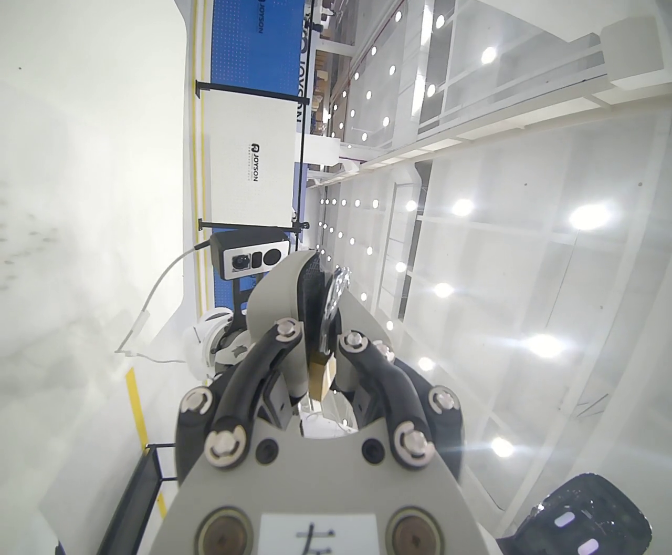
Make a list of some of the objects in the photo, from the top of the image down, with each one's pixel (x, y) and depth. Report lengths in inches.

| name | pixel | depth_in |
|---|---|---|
| blue banner | [256, 44] | 96.1 |
| white partition panel | [249, 140] | 108.0 |
| black metal frame | [124, 533] | 54.3 |

